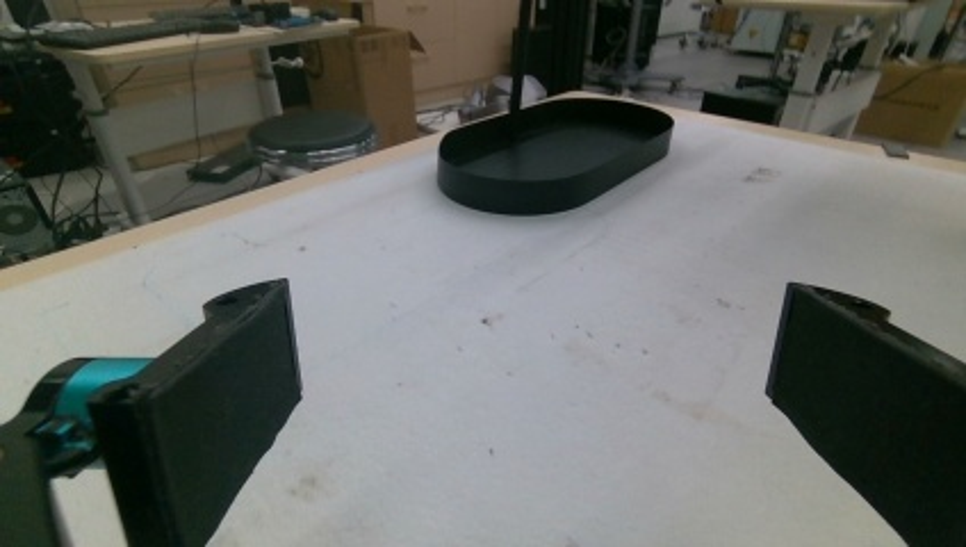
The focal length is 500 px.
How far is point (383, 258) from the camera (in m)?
0.342
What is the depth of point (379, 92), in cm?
206.3
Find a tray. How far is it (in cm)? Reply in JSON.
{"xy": [639, 156], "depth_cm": 46.4}
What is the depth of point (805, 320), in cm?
8.7
